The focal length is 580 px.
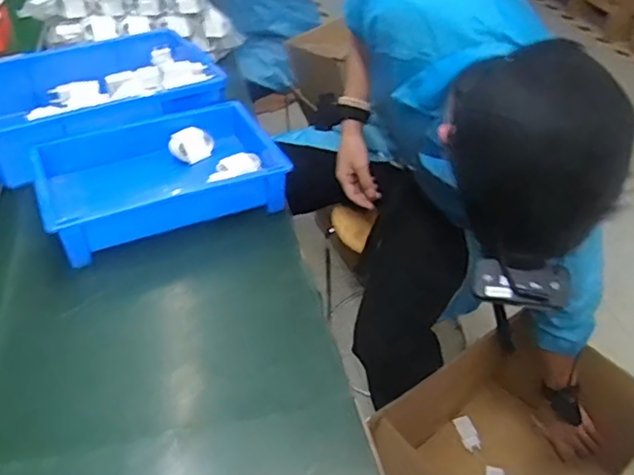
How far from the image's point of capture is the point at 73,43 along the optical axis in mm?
1023

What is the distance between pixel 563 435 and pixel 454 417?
22.4 centimetres

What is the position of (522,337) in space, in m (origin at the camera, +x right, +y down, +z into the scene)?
(0.412, 0.201, 1.166)

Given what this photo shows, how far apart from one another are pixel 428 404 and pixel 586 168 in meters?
0.788

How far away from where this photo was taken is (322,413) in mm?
564

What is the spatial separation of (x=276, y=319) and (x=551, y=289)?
310mm

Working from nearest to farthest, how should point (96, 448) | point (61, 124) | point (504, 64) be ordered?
point (96, 448)
point (504, 64)
point (61, 124)

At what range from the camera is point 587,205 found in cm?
57.3

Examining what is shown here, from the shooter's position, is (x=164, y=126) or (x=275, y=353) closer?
(x=275, y=353)

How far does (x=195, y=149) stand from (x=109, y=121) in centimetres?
12.5

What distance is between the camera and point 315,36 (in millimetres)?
1489

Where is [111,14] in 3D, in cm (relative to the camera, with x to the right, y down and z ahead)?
(-38.0, -41.2, 107.5)

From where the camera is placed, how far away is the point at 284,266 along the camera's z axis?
0.737 m

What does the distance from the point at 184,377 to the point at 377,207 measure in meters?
0.662

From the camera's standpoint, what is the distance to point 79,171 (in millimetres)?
813

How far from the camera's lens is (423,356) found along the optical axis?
1.211 meters

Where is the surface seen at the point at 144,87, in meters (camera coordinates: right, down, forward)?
(-0.296, -0.257, 0.998)

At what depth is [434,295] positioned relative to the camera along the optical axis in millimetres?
1225

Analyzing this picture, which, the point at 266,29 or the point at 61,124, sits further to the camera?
the point at 266,29

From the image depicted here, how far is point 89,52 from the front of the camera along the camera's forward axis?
1.007 meters

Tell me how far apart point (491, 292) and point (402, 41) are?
1.137ft

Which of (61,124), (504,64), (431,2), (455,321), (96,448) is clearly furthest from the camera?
(455,321)

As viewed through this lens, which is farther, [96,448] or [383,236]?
[383,236]
